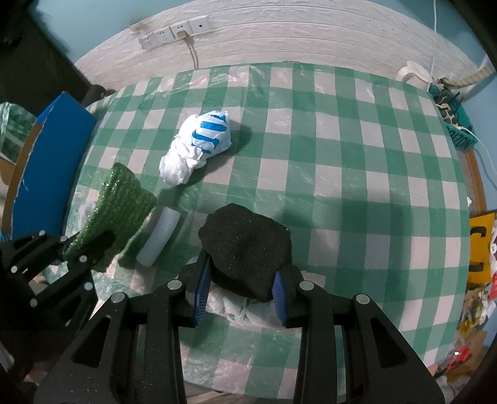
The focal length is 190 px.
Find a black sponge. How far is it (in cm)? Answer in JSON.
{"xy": [247, 246], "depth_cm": 10.1}
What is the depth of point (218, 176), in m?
0.210
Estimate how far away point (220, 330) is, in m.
0.148
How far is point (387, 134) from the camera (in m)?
0.179
